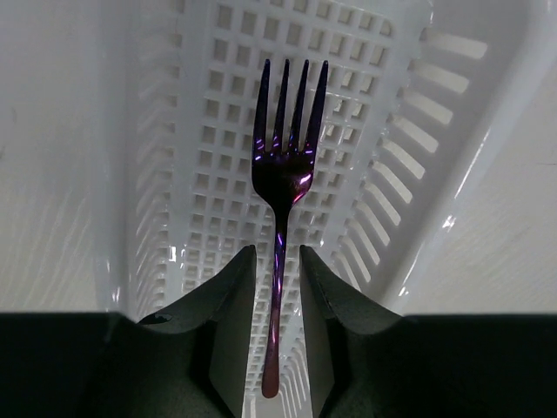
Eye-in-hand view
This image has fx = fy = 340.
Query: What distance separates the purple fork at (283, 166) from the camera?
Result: 127 millimetres
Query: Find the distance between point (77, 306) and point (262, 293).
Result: 93 millimetres
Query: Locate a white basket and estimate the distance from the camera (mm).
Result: (210, 174), 133 millimetres
